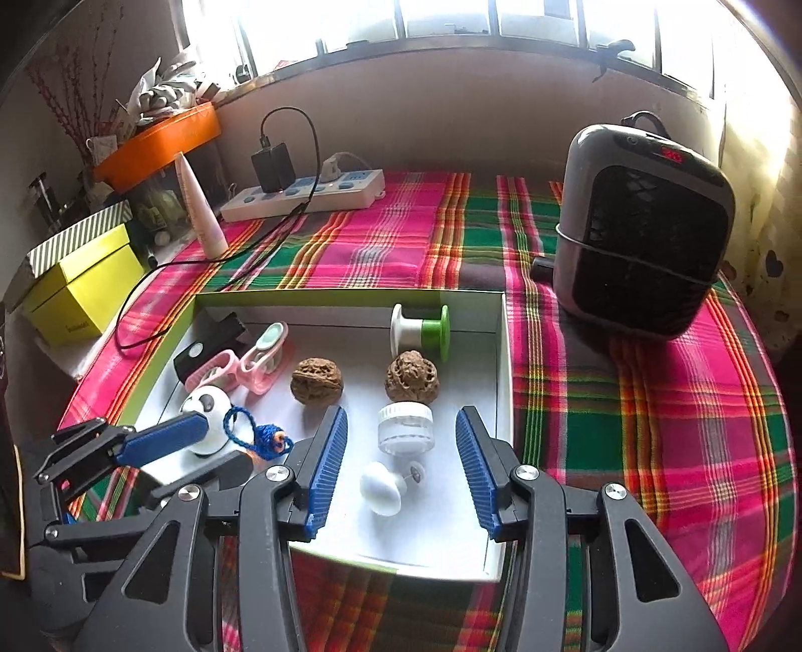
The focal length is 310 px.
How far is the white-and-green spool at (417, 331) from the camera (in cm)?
16.3
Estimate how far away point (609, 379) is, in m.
0.16
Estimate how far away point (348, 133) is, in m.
0.42
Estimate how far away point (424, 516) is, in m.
0.13
